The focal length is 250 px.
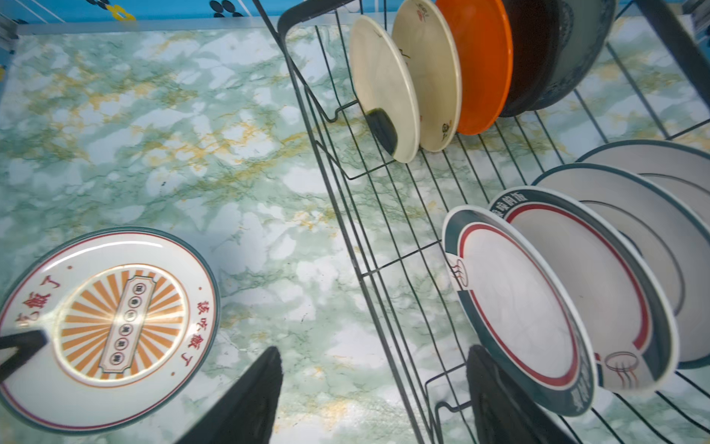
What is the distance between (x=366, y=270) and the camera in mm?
339

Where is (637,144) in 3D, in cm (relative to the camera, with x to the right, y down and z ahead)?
(24.7, -6.3, 20.6)

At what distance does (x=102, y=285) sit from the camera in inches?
11.26

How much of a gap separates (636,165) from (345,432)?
0.395 meters

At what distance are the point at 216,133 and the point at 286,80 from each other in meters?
0.133

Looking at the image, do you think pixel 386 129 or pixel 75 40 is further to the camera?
pixel 75 40

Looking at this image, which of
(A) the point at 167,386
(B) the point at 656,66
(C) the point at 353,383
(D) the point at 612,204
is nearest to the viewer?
(D) the point at 612,204

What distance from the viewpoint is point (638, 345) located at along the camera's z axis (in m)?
0.178

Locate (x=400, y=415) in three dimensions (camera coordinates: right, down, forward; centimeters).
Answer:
(5.6, 22.0, 30.9)

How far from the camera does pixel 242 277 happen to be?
1.165 ft

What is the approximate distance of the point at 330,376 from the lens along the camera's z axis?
32.4 centimetres

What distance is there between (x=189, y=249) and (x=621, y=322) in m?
0.404

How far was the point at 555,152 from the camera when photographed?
0.340 m

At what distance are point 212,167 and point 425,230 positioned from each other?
325 millimetres

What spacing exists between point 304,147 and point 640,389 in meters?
0.411

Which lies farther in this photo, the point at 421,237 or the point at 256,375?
the point at 421,237

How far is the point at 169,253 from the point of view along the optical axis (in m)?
0.289

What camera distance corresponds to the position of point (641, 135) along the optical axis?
333 millimetres

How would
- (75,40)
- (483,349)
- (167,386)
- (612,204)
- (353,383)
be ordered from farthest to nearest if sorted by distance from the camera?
1. (75,40)
2. (353,383)
3. (167,386)
4. (612,204)
5. (483,349)

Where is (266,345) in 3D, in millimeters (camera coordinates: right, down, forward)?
(-114, 150, 338)

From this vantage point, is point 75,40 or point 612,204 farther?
point 75,40

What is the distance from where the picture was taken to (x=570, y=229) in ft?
0.653

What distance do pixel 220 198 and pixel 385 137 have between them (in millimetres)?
252
